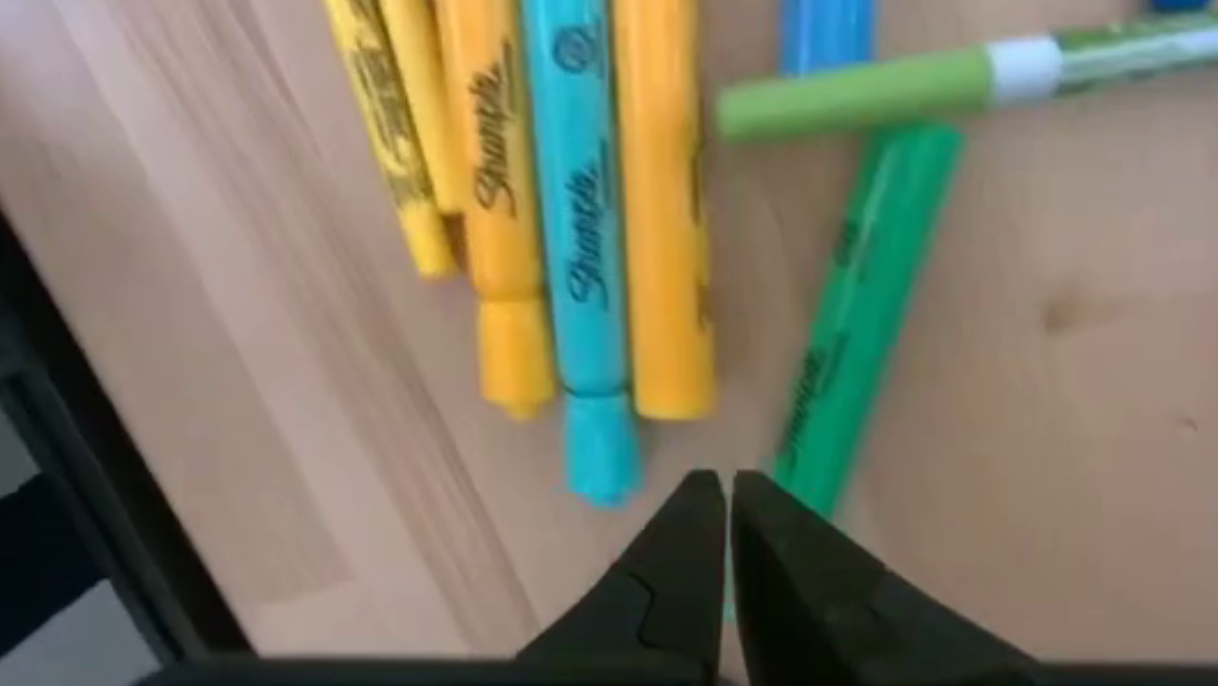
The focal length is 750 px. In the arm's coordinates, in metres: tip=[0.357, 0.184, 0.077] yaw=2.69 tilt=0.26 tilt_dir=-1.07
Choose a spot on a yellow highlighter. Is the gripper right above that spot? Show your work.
Yellow highlighter: pixel (486, 93)
Spot straight below the gripper: (770, 404)
Gap right in the image ~ -0.059 m
Gap up in the image ~ 0.068 m
Image right, in the arm's axes = (cos(yaw), sin(yaw)) = (cos(2.69), sin(2.69)) = (-0.900, 0.436)
Image up, in the arm's axes = (-sin(yaw), cos(yaw)) = (-0.436, -0.900)
Move = gap right * image right + gap up * image up = -0.059 * (-0.900, 0.436) + 0.068 * (-0.436, -0.900) = (0.023, -0.087) m
Target = tip + move = (0.357, 0.184) + (0.023, -0.087) = (0.380, 0.097) m
Length of the move = sqrt(0.023**2 + (-0.087)**2) = 0.090 m
Lined up (within 0.02 m)? 0.090 >= 0.02, so no
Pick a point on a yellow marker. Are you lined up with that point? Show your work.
Yellow marker: pixel (659, 261)
Spot straight below the gripper: (770, 404)
Gap right in the image ~ -0.022 m
Gap up in the image ~ 0.034 m
Image right, in the arm's axes = (cos(yaw), sin(yaw)) = (cos(2.69), sin(2.69)) = (-0.900, 0.436)
Image up, in the arm's axes = (-sin(yaw), cos(yaw)) = (-0.436, -0.900)
Move = gap right * image right + gap up * image up = -0.022 * (-0.900, 0.436) + 0.034 * (-0.436, -0.900) = (0.005, -0.040) m
Target = tip + move = (0.357, 0.184) + (0.005, -0.040) = (0.362, 0.144) m
Length of the move = sqrt(0.005**2 + (-0.040)**2) = 0.040 m
Lined up (within 0.02 m)? 0.040 >= 0.02, so no
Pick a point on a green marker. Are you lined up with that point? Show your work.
Green marker: pixel (1039, 67)
Spot straight below the gripper: (770, 404)
Gap right in the image ~ 0.046 m
Gap up in the image ~ 0.069 m
Image right, in the arm's axes = (cos(yaw), sin(yaw)) = (cos(2.69), sin(2.69)) = (-0.900, 0.436)
Image up, in the arm's axes = (-sin(yaw), cos(yaw)) = (-0.436, -0.900)
Move = gap right * image right + gap up * image up = 0.046 * (-0.900, 0.436) + 0.069 * (-0.436, -0.900) = (-0.071, -0.042) m
Target = tip + move = (0.357, 0.184) + (-0.071, -0.042) = (0.286, 0.142) m
Length of the move = sqrt((-0.071)**2 + (-0.042)**2) = 0.082 m
Lined up (within 0.02 m)? 0.082 >= 0.02, so no
